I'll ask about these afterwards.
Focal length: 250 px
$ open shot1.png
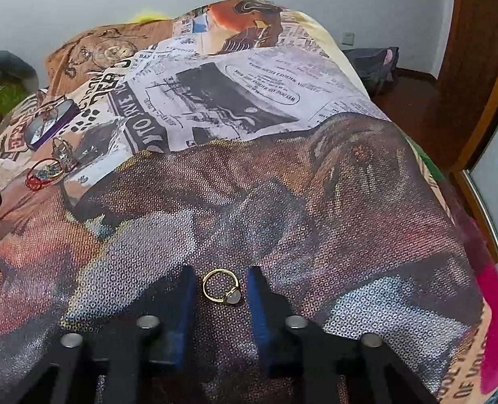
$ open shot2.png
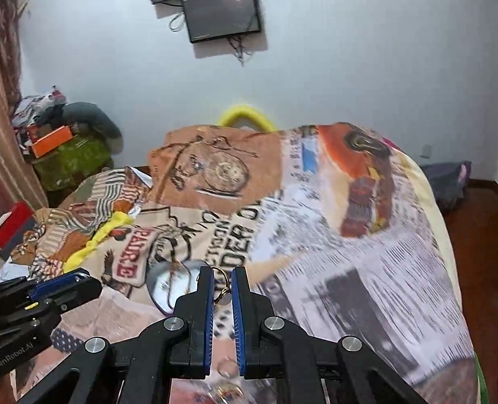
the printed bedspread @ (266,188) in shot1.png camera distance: 14.8 centimeters.
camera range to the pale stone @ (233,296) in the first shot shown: 11.1 centimeters.
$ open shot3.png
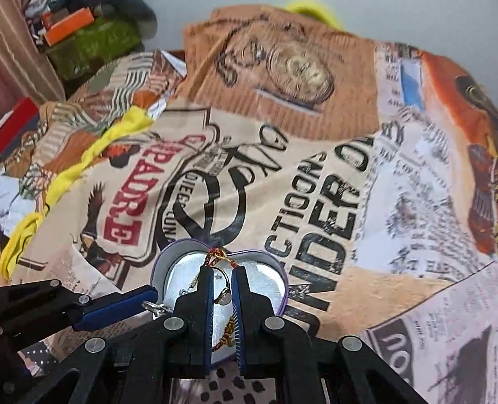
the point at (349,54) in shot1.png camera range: 120.3 centimeters.
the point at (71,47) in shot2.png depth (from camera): 118.9 centimeters.
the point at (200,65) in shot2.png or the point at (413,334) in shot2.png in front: The point at (413,334) in shot2.png.
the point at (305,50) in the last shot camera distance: 40.7 centimeters.
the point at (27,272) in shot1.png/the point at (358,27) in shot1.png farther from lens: The point at (358,27) in shot1.png.
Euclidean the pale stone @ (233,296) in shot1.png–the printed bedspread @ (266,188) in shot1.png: 6.6 centimeters.
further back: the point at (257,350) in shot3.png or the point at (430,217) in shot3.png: The point at (430,217) in shot3.png.
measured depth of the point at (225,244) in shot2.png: 41.5 centimeters.
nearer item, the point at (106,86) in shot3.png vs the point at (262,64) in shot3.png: The point at (262,64) in shot3.png.
